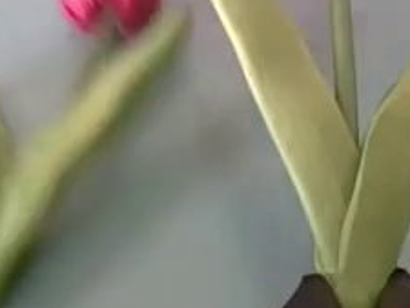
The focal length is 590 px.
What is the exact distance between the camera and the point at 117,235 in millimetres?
169

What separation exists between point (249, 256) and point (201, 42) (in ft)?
0.280

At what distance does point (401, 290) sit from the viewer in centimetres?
9.2

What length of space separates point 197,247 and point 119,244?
0.073ft

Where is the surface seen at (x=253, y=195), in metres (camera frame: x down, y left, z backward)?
(0.012, -0.015, -0.170)

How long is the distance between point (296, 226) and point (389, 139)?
5.6 centimetres

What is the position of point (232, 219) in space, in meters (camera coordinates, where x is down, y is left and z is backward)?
(0.019, -0.008, -0.166)

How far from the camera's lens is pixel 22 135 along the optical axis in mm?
197

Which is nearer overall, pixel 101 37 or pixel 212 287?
pixel 212 287

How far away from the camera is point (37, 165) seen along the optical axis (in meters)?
0.167

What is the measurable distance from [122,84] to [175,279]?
0.057 meters

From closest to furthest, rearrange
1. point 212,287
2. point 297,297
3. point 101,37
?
point 297,297
point 212,287
point 101,37

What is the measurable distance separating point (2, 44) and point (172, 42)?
7.8 centimetres

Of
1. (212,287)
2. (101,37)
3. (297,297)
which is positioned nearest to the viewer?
(297,297)

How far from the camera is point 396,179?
0.107 metres

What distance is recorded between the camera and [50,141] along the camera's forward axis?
17.0cm

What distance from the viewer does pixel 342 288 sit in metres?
0.096

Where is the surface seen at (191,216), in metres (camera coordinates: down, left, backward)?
(0.018, 0.003, -0.169)

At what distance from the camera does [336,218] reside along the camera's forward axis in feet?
0.346

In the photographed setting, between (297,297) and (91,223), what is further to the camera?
(91,223)

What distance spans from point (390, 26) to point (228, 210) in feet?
0.296

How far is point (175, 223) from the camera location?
16.8 cm
